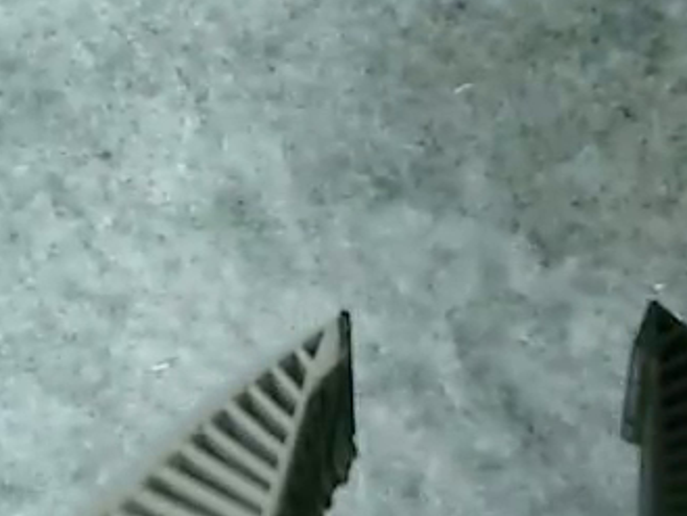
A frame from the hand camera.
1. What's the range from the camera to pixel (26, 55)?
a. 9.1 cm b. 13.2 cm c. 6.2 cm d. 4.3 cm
b
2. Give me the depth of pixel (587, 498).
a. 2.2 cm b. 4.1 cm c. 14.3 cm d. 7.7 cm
c
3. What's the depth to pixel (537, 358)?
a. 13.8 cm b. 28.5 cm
a
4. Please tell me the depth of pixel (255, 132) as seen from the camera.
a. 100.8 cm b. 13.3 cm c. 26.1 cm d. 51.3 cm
b
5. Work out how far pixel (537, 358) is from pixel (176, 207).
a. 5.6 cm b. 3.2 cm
a
